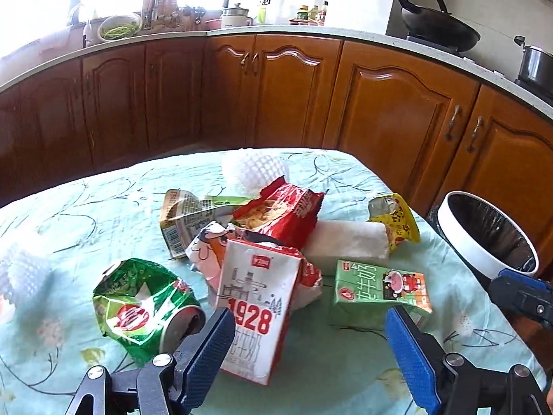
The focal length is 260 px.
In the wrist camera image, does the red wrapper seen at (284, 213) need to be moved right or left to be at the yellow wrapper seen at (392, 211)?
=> right
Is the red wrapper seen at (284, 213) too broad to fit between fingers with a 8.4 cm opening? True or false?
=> false
